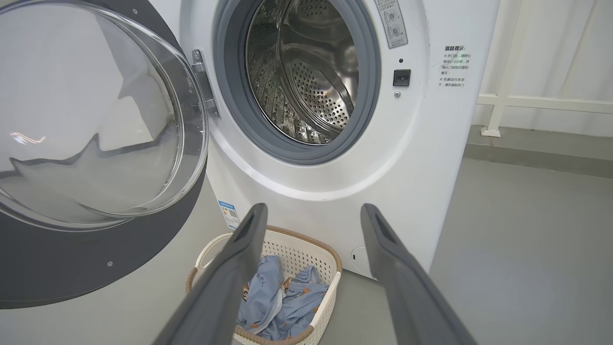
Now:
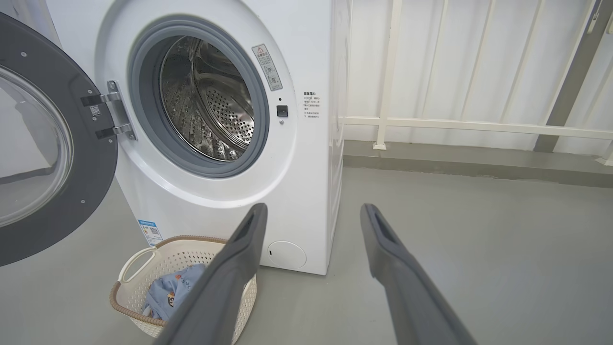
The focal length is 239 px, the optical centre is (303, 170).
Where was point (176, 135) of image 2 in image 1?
[260, 113]
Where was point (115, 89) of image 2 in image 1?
[199, 59]
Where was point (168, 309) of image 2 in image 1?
[241, 303]
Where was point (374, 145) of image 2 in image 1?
[484, 131]
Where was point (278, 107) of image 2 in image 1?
[397, 72]
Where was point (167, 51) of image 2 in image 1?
[254, 13]
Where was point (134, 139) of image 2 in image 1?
[217, 116]
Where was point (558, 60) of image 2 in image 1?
out of view
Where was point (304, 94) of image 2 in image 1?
[446, 49]
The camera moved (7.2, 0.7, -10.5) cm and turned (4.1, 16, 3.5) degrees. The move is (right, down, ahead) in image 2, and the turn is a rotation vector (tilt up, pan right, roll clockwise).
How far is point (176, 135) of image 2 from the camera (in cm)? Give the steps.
Same point in image 1: (260, 113)
Lens distortion: small
With the camera's turn undone = (260, 113) rotated by (-4.1, -16, -3.5) degrees = (183, 131)
Parallax in x = 183 - 176 = 7 px, too small to triangulate
Estimated depth ~ 61.0 cm
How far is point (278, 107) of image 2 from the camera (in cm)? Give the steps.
Same point in image 1: (397, 72)
Lens distortion: small
With the camera's turn undone = (397, 72) rotated by (-4.1, -16, -3.5) degrees = (320, 94)
Parallax in x = 320 - 278 = 42 px
Pixels from centre = 320 - 303 = 17 px
Depth = (focal length * move right - pixels from centre * move ahead) / parallax = (239 * 7.2 - 17 * (-10.5)) / 42 = (1720.8 - (-178.5)) / 42 = 1899.3 / 42 = 45.2 cm
